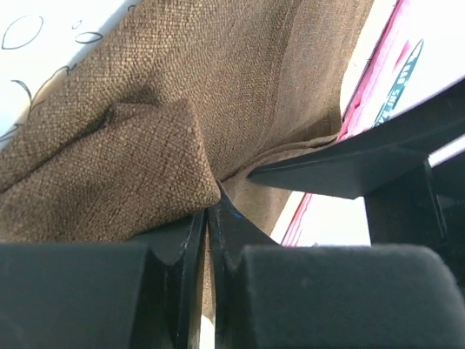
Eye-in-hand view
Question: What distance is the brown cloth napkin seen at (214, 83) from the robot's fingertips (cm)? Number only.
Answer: 4.6

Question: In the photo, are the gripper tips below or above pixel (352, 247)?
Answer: above

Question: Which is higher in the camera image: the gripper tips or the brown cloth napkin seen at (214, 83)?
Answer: the brown cloth napkin seen at (214, 83)

